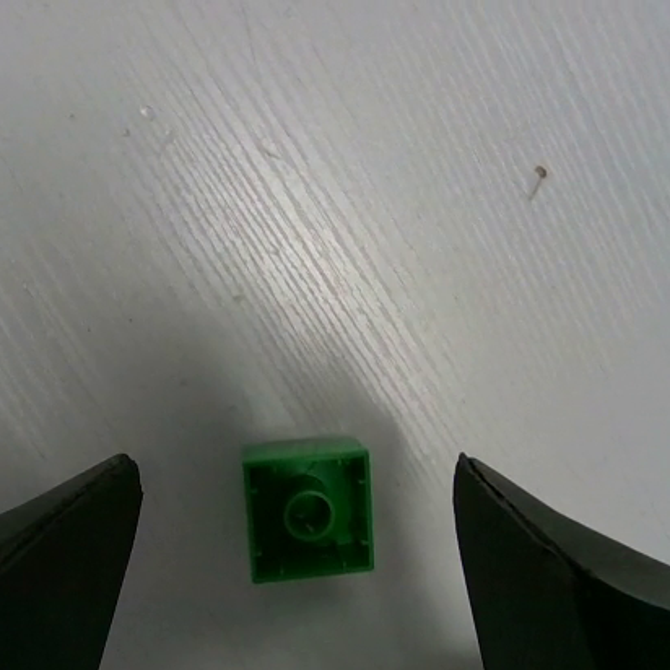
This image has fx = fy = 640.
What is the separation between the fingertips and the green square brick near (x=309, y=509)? It's 2cm.
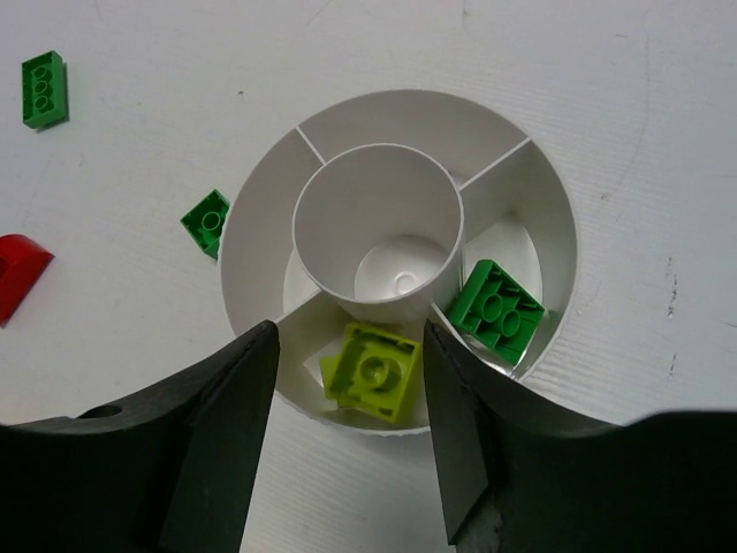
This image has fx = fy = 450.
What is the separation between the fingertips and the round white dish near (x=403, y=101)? It's 12cm.
